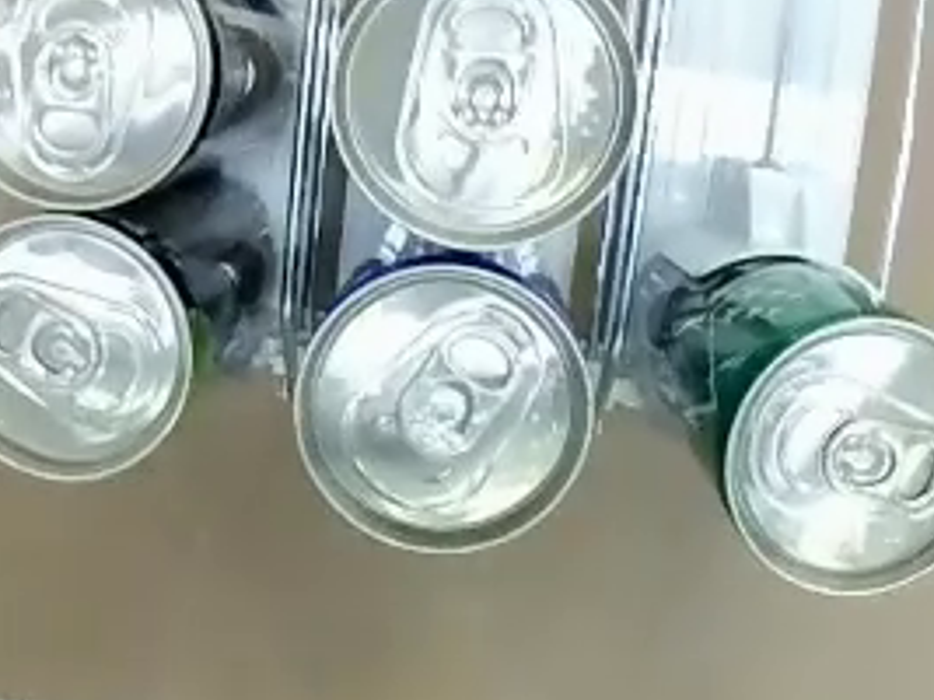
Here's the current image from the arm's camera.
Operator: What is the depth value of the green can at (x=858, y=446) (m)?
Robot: 0.217
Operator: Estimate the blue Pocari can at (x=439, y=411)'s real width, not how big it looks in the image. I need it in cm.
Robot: 5.1
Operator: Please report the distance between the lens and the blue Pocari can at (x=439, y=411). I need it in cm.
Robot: 21.7
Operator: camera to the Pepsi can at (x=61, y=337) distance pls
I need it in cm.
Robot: 23.2
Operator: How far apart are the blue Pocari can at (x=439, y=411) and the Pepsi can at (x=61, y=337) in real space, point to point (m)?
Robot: 0.075
